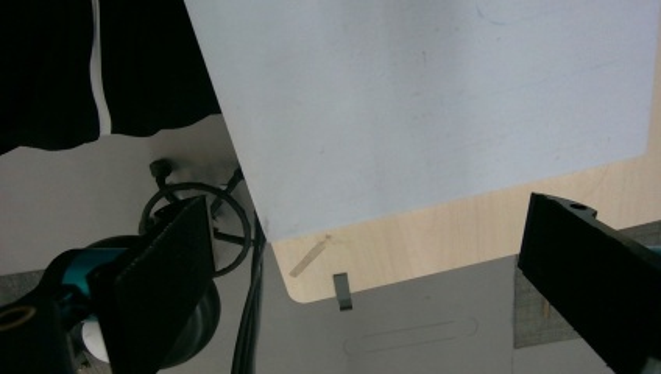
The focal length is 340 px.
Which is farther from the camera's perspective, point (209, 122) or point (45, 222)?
point (45, 222)

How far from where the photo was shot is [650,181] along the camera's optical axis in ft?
1.544

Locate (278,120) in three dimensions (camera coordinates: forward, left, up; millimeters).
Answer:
(403, 61, 78)

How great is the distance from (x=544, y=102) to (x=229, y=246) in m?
1.083

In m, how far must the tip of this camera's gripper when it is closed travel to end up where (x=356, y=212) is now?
0.339

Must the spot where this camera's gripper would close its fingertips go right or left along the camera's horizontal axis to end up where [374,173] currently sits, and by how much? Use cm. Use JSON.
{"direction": "right", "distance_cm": 4.8}

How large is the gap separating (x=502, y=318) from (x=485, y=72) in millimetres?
1355

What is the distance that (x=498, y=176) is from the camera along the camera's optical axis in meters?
0.441

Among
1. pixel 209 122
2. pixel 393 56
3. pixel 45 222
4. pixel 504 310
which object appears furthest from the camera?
pixel 504 310

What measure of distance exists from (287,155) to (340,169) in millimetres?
68

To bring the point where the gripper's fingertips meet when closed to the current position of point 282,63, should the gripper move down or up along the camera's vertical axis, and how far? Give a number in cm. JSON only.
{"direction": "up", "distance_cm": 14.5}

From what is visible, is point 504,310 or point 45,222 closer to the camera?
point 45,222

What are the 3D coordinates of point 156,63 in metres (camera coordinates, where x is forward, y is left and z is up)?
(0.472, 0.243, 0.173)

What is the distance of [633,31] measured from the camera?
39.0cm

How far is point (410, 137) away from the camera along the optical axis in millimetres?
417

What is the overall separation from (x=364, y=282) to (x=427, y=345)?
1153 mm

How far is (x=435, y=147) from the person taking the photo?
16.66 inches

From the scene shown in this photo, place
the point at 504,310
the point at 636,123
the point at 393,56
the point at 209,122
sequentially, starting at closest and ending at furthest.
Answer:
the point at 393,56, the point at 636,123, the point at 209,122, the point at 504,310

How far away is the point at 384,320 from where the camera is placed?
1.400 meters

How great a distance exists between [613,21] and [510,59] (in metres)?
0.121

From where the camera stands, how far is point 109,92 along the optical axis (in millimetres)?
466

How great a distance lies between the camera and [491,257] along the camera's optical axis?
0.503 meters

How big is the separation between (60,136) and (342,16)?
436 millimetres

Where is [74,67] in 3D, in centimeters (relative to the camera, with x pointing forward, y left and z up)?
(43.0, 32.7, 15.2)

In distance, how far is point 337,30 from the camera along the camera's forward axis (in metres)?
0.371

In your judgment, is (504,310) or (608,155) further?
(504,310)

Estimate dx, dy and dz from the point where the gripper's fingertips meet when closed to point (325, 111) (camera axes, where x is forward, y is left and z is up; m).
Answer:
(0.289, 0.015, 0.096)
